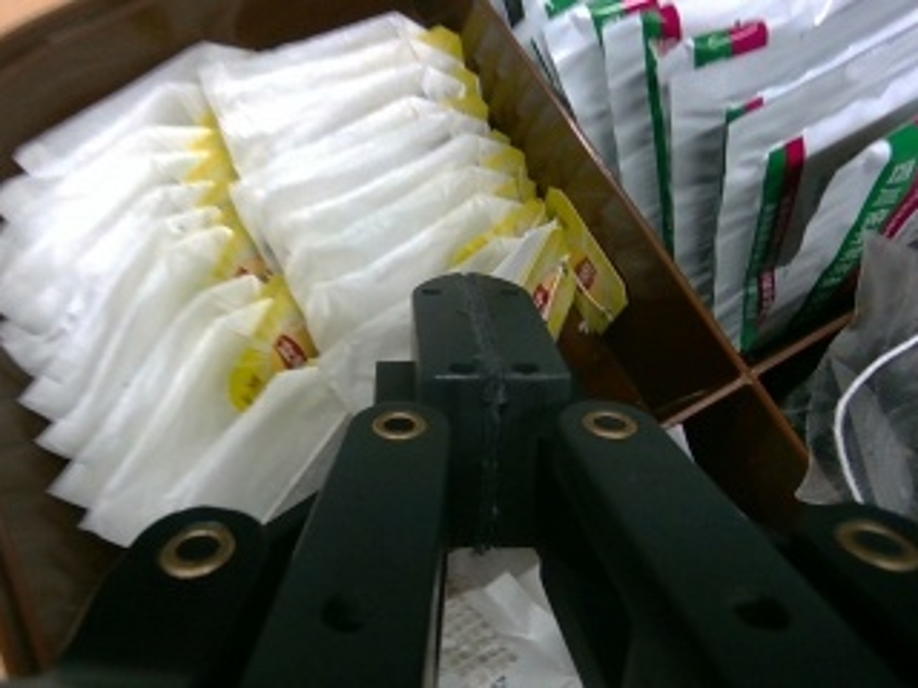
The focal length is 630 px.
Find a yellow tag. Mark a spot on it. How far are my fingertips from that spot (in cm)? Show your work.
Where the fingertips would meet: pixel (477, 355), depth ≈ 11.2 cm
Yellow tag: pixel (279, 351), depth ≈ 13.4 cm
Ahead = object depth - fingertip depth = 13.4 - 11.2 = 2.2 cm
Right of the fingertips ≈ -4.1 cm
Down from the fingertips ≈ -0.1 cm
Total distance = √(ahead² + right² + down²) = √(2.2² + (-4.1)² + (-0.1)²) = 4.7 cm
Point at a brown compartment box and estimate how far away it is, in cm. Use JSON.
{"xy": [664, 365], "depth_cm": 12.9}
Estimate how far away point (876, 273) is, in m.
0.10
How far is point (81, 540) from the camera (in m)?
0.12
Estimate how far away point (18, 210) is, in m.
0.13
